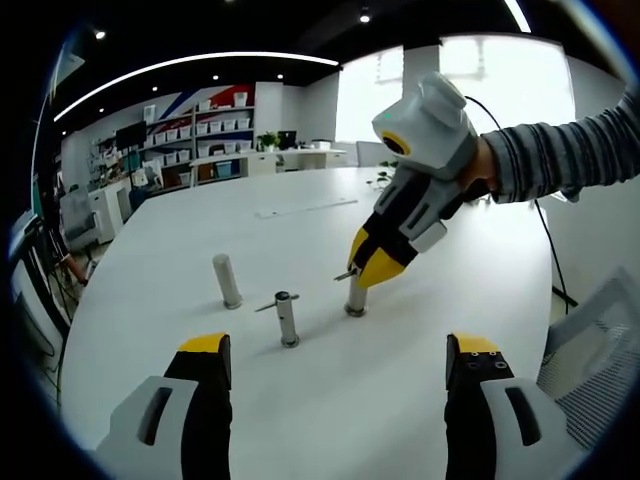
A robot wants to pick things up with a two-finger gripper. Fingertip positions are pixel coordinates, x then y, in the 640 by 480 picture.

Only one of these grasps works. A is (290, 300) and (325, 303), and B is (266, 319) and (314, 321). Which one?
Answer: B

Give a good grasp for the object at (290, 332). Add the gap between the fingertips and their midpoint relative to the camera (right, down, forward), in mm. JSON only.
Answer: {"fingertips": [[267, 308], [308, 335]], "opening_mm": 51, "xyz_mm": [-42, 68, 177]}

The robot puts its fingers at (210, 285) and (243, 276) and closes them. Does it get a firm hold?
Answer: Yes

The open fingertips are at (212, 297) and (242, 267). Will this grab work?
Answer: Yes

